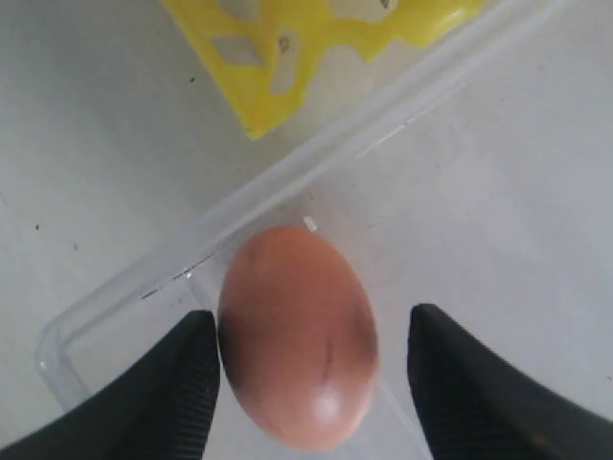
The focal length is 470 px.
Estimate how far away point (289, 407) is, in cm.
10.8
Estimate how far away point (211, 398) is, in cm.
11.1
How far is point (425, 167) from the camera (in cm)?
14.2
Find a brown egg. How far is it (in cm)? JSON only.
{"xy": [299, 334], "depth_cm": 11.0}
